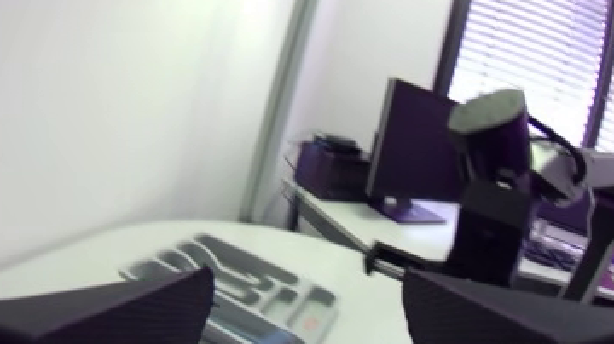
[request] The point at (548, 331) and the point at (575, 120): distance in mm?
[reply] 2874 mm
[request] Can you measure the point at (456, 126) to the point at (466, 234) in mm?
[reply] 77 mm
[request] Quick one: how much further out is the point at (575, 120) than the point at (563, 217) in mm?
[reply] 573 mm
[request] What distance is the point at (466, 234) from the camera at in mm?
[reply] 226 mm
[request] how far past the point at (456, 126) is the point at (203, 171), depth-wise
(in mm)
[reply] 993 mm
